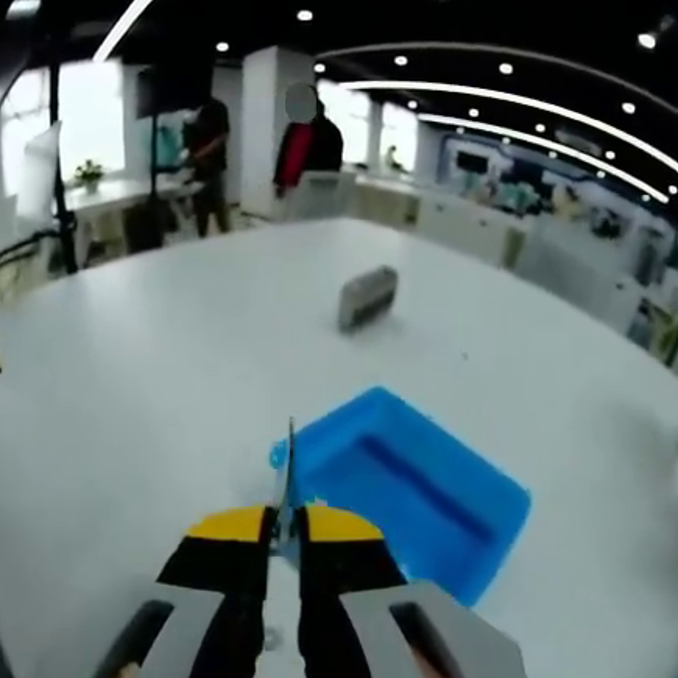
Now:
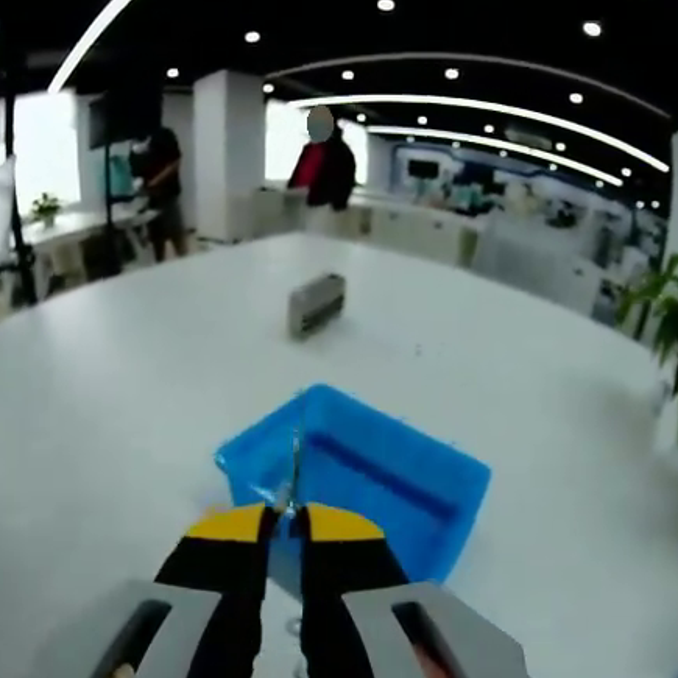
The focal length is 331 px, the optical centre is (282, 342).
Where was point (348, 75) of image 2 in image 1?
[401, 61]
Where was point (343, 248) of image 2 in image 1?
[391, 238]
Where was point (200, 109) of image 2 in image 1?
[248, 85]
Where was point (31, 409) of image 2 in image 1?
[66, 385]
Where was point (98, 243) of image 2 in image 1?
[141, 213]
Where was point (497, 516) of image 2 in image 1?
[527, 539]
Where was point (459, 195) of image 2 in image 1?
[506, 193]
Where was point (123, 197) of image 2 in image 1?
[169, 167]
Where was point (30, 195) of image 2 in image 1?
[73, 161]
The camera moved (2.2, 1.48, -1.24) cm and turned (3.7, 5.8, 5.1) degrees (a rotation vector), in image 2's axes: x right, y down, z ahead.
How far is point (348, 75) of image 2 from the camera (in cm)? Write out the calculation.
Match in image 1: (401, 61)
Lens distortion: too large to triangulate
Estimated depth ≈ 332.9 cm
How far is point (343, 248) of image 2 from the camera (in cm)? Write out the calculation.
Match in image 1: (391, 238)
Lens distortion: too large to triangulate
Estimated depth ≈ 98.7 cm
